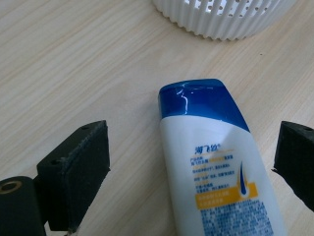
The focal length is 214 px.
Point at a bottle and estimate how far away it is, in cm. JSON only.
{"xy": [221, 166], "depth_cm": 11.2}
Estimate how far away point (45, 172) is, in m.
0.06
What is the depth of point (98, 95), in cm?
15.5
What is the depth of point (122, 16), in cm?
17.6
